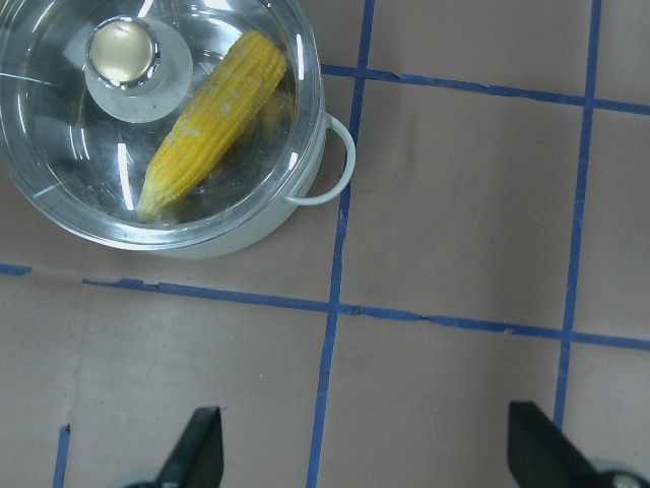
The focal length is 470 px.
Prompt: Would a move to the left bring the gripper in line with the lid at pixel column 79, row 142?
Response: Yes

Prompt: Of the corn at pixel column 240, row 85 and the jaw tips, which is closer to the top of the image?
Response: The corn at pixel column 240, row 85

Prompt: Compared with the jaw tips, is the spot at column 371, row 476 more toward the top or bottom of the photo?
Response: Bottom

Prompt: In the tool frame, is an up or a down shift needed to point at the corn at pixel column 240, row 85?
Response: Up

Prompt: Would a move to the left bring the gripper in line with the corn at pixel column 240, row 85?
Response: Yes

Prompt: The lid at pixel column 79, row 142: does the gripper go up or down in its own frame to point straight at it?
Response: Up

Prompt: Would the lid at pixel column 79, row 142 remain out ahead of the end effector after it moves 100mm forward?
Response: Yes

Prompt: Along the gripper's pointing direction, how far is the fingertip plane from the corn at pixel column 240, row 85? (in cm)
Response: About 23.5cm

